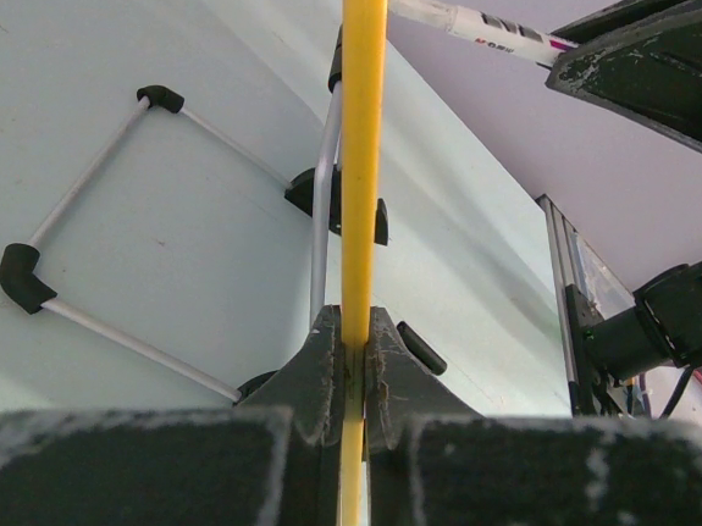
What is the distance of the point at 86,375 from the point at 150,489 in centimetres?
18.3

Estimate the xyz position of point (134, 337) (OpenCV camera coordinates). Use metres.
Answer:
(-0.086, 0.030, 0.212)

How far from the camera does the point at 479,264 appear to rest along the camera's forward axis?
0.498 m

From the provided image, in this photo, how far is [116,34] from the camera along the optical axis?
0.306 meters

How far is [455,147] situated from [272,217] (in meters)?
0.393

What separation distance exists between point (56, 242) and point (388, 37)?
58.7cm

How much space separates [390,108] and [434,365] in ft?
1.053

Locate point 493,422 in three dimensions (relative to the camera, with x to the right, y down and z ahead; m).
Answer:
(0.009, 0.010, 0.034)

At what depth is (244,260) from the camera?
0.922 ft

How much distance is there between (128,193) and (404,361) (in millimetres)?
196

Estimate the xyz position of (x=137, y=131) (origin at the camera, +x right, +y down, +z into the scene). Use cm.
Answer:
(-11.2, -6.9, 27.6)

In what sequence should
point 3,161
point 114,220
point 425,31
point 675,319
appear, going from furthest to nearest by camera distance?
point 425,31 → point 675,319 → point 114,220 → point 3,161

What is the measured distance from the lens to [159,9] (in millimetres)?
351

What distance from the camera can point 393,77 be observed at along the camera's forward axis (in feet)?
2.043

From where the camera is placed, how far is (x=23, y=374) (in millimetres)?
178

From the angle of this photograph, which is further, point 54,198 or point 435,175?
point 435,175

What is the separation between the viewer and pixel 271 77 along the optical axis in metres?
0.408

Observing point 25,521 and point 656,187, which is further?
point 656,187

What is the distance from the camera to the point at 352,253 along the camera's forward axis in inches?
4.06

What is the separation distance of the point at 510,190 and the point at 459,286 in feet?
1.056

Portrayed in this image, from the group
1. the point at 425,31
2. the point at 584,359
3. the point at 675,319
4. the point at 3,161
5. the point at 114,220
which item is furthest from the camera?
the point at 425,31

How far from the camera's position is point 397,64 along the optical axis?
661mm

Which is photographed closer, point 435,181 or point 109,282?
point 109,282
